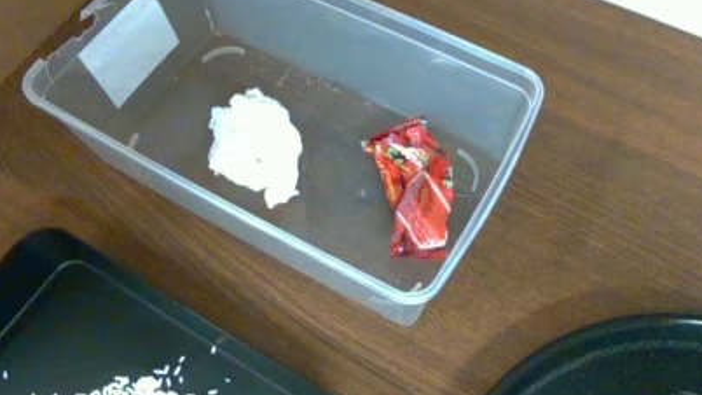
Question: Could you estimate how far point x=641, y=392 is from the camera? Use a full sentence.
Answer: Point x=641, y=392 has a depth from the camera of 0.363 m.

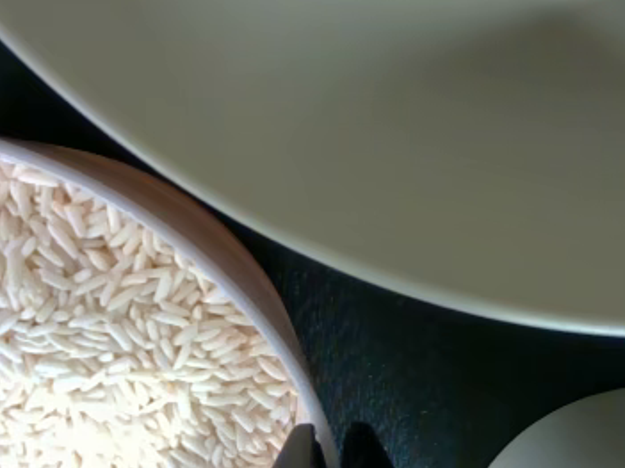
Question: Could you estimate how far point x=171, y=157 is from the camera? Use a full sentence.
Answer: Point x=171, y=157 has a depth from the camera of 0.068 m.

